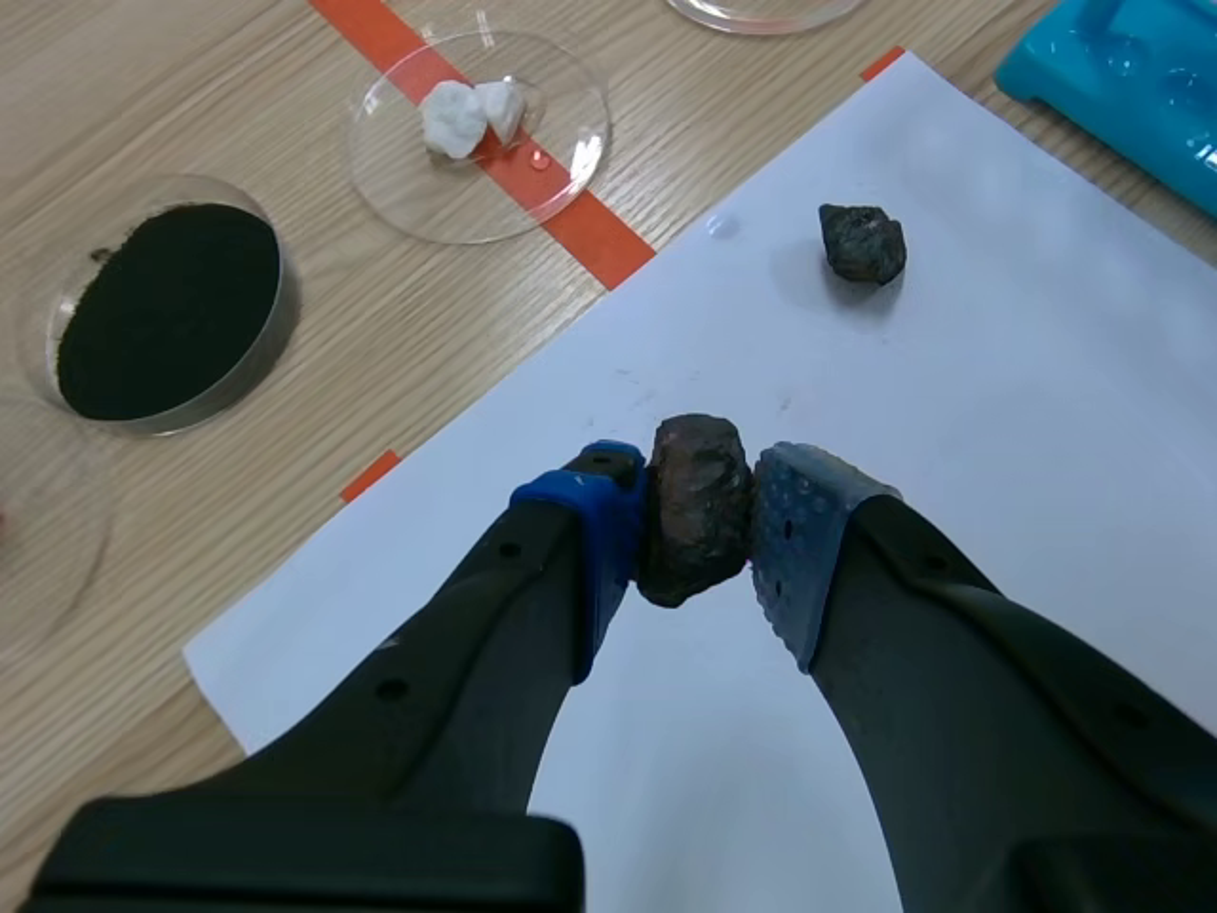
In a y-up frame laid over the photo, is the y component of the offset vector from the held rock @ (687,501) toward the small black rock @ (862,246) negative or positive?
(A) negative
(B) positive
B
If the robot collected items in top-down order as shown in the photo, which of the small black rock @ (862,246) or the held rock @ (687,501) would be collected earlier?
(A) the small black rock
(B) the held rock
A
